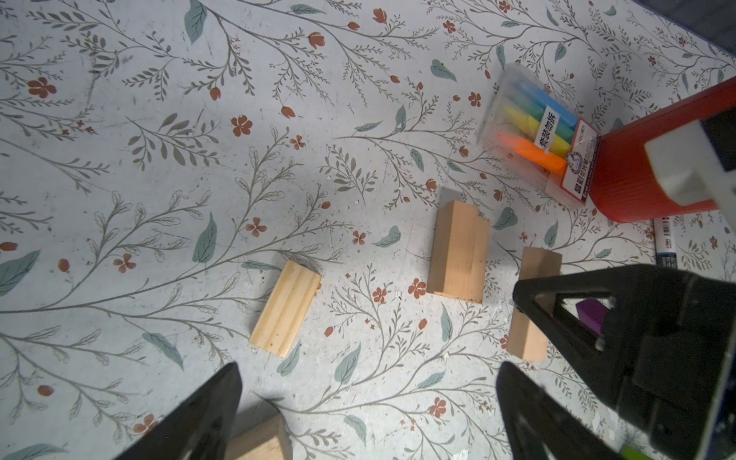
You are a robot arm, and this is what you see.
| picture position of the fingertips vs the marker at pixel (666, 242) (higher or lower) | lower |
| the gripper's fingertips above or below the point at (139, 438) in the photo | above |
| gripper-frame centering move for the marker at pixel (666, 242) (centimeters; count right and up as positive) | +36.6, -6.6 |
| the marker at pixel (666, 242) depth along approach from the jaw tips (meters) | 0.210 |
